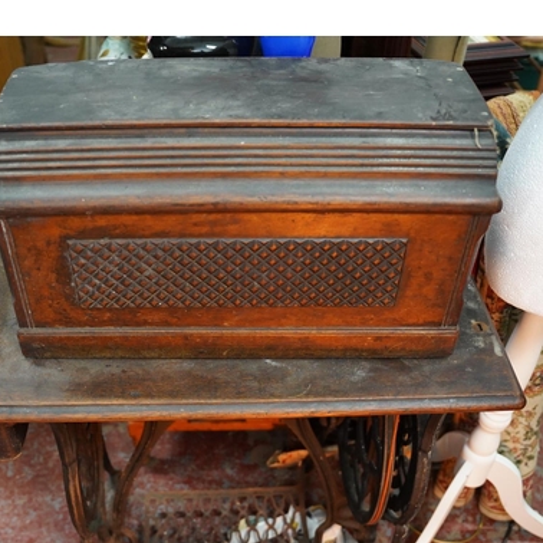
- Next: overall length of the carved lattice panel.
(A) 193 millimetres
(B) 616 millimetres
(C) 344 millimetres
(D) 108 millimetres
- C
